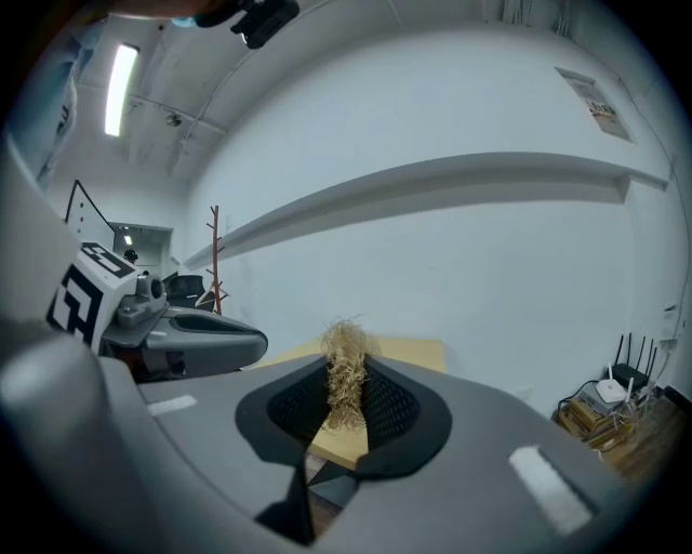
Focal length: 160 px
From this vantage point, how far off is the point at (307, 181)?
A. 16 inches
B. 123 inches
C. 31 inches
D. 62 inches

C

Please report the distance between the lens and the point at (334, 379).
A. 4 inches
B. 2 inches
C. 6 inches
D. 1 inch

A

Depth reading at the point at (457, 246)?
A. 24 inches
B. 37 inches

A

Which of the point at (321, 293) and the point at (373, 172) is the camera farther from?
A. the point at (321, 293)
B. the point at (373, 172)

A

What distance is the point at (292, 344) from the camera at?
A. 9 inches
B. 19 inches
C. 42 inches

C

What's the distance between the point at (457, 246) and the point at (373, 172)?
A. 33 inches
B. 59 inches
C. 19 inches
D. 11 inches

C

Distance of the point at (395, 328) from the lens?
A. 84 inches
B. 30 inches
C. 50 inches
D. 141 inches

B

